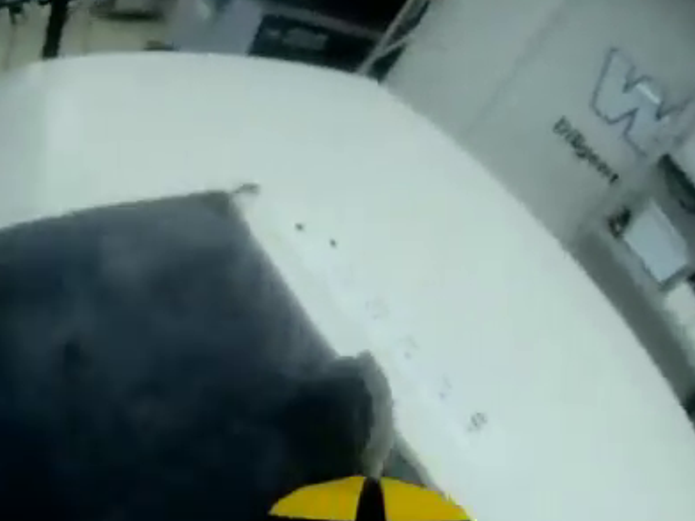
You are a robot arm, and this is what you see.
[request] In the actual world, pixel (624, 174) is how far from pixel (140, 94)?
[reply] approximately 2.407 m
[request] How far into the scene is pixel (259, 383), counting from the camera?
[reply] approximately 0.206 m
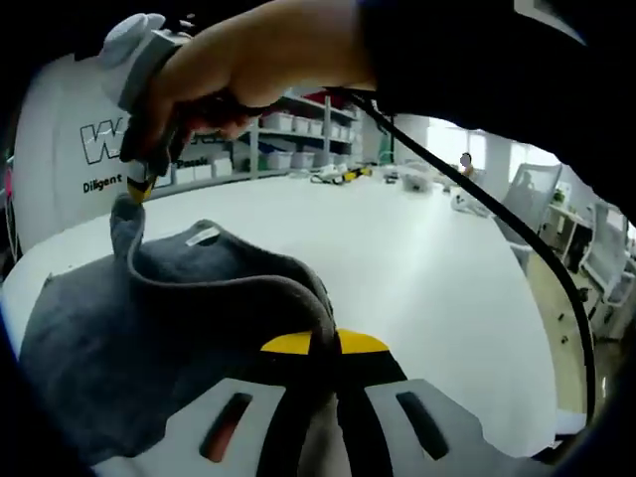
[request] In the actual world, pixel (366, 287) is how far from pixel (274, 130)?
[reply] approximately 2.752 m
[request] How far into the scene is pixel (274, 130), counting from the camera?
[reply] approximately 2.449 m
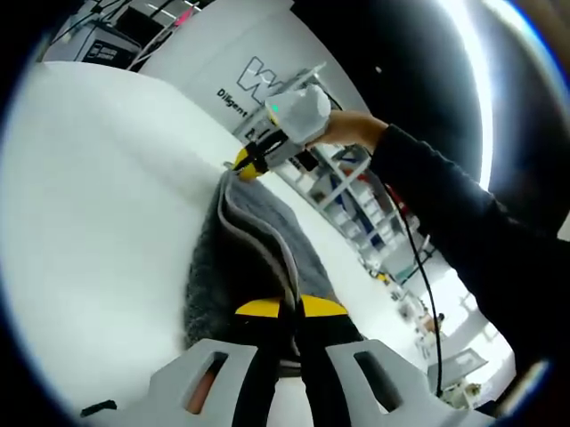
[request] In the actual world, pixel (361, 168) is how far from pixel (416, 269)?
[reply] approximately 1.542 m
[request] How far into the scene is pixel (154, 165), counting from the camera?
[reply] approximately 0.164 m
